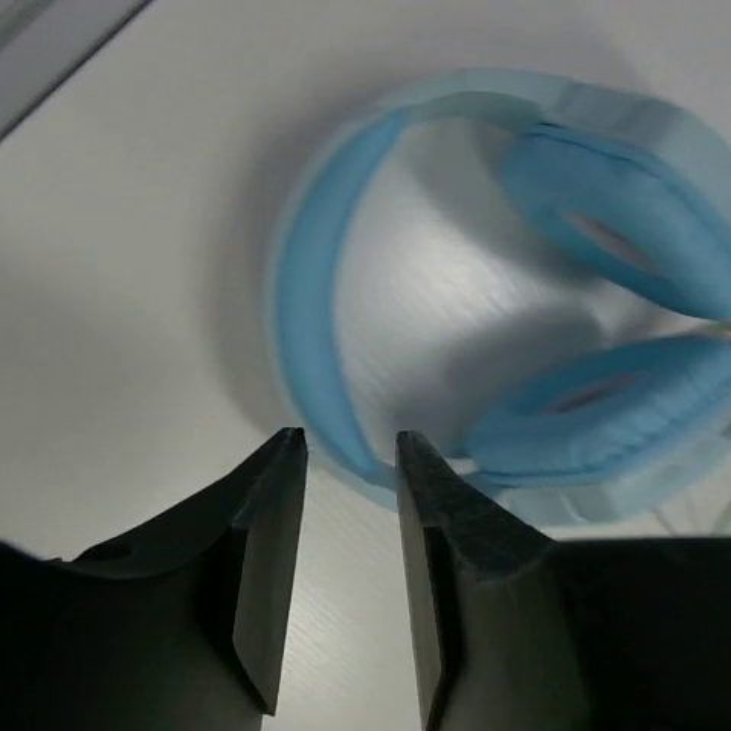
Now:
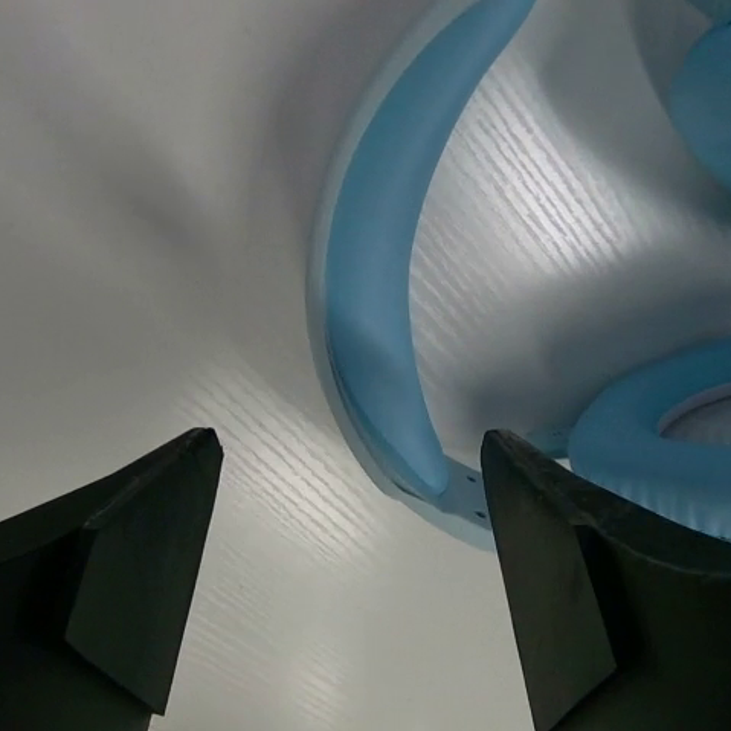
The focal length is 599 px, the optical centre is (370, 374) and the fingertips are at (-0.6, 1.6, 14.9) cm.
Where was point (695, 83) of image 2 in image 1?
[510, 177]
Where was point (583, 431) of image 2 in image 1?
[475, 424]
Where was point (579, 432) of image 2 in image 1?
[471, 429]
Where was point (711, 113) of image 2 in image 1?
[524, 195]
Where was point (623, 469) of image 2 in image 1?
[497, 439]
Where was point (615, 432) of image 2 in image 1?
[495, 420]
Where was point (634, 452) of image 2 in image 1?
[505, 428]
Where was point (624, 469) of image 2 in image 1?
[498, 439]
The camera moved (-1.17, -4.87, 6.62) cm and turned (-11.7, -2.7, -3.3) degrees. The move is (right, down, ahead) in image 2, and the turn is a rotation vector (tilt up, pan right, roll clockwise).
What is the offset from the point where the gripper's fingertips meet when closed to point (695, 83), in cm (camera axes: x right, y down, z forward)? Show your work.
Same point in image 1: (510, 177)
Lens distortion: small
Without the rotation = (510, 177) rotated by (11.7, 2.7, 3.3) degrees = (571, 36)
Disparity in x = 571 - 695 = -124 px
Pixels from centre = 571 - 370 = 201 px
Depth = (focal length * move right - pixels from centre * move ahead) / disparity = (599 * (-1.17) - 201 * 6.62) / (-124) = (-700.83 - 1330.62) / (-124) = -2031.45 / (-124) = 16.4 cm
Right of the camera ≈ 9.0 cm
Down from the camera ≈ -8.1 cm
Offset = (right, down, depth) - fingertips = (9.0, -8.1, 16.4) - (-0.6, 1.6, 14.9) = (9.6, -9.7, 1.5) cm
Would the fingertips close on that exact spot? no
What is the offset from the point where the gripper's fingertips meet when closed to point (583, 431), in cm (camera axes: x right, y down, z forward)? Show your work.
Same point in image 1: (475, 424)
Lens distortion: small
Without the rotation = (475, 424) rotated by (11.7, 2.7, 3.3) degrees = (505, 308)
Disparity in y = 308 - 431 = -123 px
Pixels from centre = 308 - 374 = -66 px
Depth = (focal length * move down - pixels from centre * move ahead) / disparity = (599 * (-4.87) - (-66) * 6.62) / (-123) = (-2917.13 - (-436.92)) / (-123) = -2480.21 / (-123) = 20.2 cm
Right of the camera = (x - centre x) * depth / focal length = (583 - 370) * 20.2 / 599 = 7.2 cm
Down from the camera = (y - centre y) * depth / focal length = (431 - 374) * 20.2 / 599 = 1.9 cm
Offset = (right, down, depth) - fingertips = (7.2, 1.9, 20.2) - (-0.6, 1.6, 14.9) = (7.8, 0.3, 5.3) cm
Would the fingertips close on that exact spot? no
